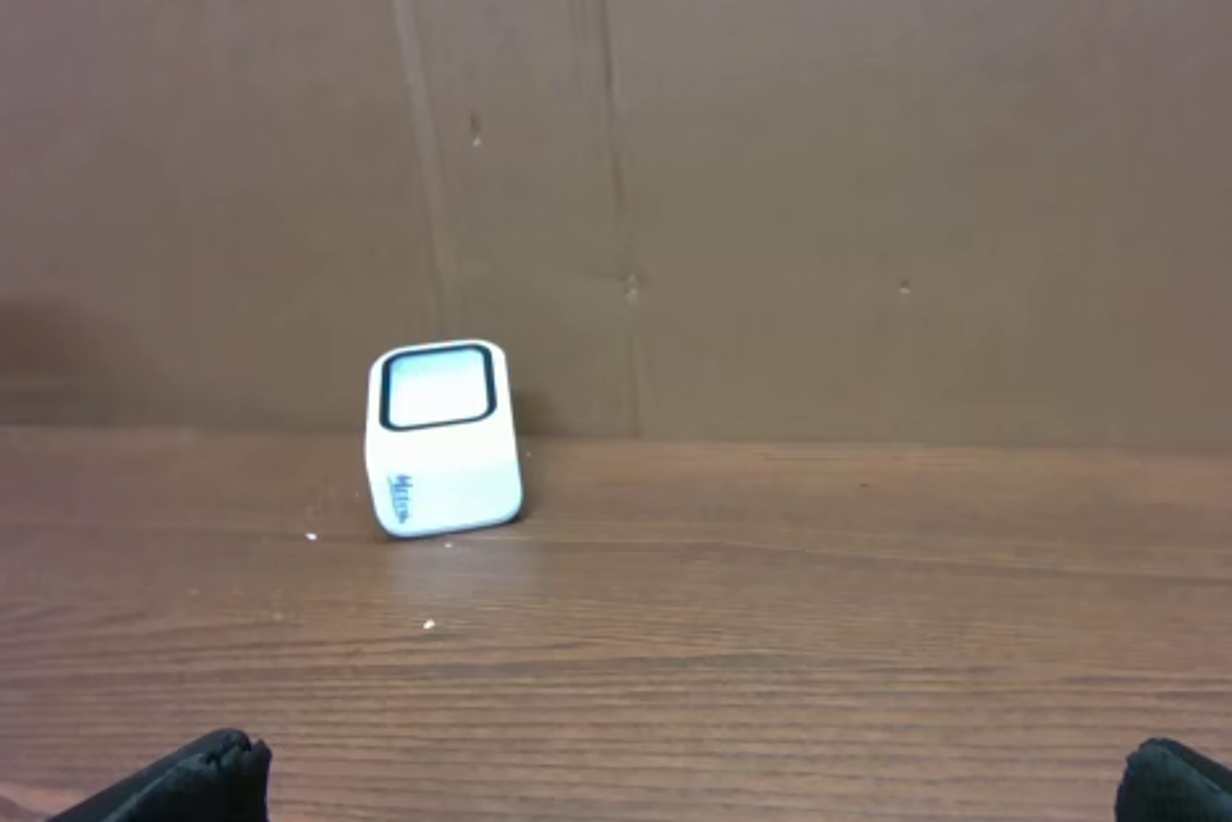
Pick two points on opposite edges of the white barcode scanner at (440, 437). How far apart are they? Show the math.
Real span ~ 8.6 cm
Opposite edges: (367, 447), (512, 429)
Span in the image = sqrt((512 - 367)**2 + (447 - 429)**2) = 146 px
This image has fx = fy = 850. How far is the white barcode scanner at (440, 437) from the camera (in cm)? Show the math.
Depth = focal length * real span / span in the image = 850 * 8.6 / 146 = 50.1 cm
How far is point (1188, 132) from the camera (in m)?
0.506
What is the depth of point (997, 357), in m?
0.584
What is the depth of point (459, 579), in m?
0.483
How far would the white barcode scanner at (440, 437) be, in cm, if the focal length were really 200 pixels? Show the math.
Depth = focal length * real span / span in the image = 200 * 8.6 / 146 = 11.8 cm
